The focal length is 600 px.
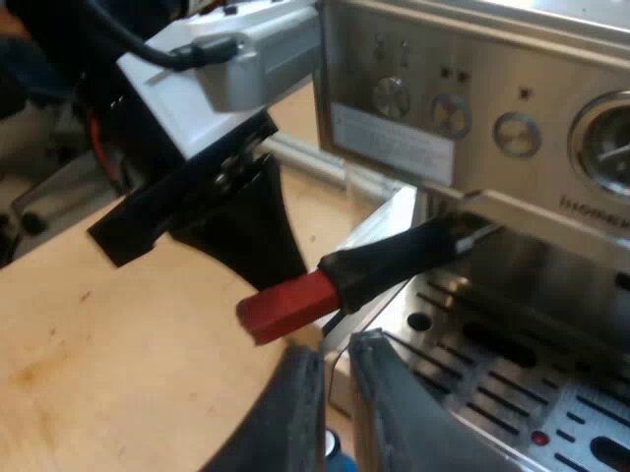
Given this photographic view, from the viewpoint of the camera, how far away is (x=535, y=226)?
267mm

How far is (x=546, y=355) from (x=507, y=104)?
0.243 m

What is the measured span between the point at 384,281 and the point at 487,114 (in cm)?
10.9

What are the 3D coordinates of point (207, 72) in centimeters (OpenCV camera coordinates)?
(-4.6, -6.9, 23.9)

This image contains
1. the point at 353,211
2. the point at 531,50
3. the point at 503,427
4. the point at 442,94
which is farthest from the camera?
the point at 353,211

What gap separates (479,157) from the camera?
0.865 feet

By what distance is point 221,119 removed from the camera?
0.281m

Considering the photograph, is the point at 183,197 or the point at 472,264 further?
the point at 472,264

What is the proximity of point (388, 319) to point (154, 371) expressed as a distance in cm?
20.3

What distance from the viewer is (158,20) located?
0.268m

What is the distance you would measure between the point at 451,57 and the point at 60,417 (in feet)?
1.344

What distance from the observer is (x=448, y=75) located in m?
0.248

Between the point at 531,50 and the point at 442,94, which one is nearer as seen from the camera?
the point at 531,50

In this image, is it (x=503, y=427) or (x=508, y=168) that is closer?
(x=508, y=168)

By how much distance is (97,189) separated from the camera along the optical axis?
2.065m

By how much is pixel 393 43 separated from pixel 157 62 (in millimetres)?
98

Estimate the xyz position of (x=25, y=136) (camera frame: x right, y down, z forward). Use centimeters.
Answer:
(-116.0, -43.1, 235.5)

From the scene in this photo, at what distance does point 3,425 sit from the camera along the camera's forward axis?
1.563 ft

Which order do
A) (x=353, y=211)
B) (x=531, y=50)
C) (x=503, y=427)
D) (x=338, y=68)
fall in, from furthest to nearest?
(x=353, y=211) > (x=503, y=427) > (x=338, y=68) > (x=531, y=50)

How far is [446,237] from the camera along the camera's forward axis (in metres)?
0.326

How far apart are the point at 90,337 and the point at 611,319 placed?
1.387ft

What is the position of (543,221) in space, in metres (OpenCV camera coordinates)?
(0.095, -0.011, 0.262)

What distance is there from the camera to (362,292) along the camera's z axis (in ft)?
1.037
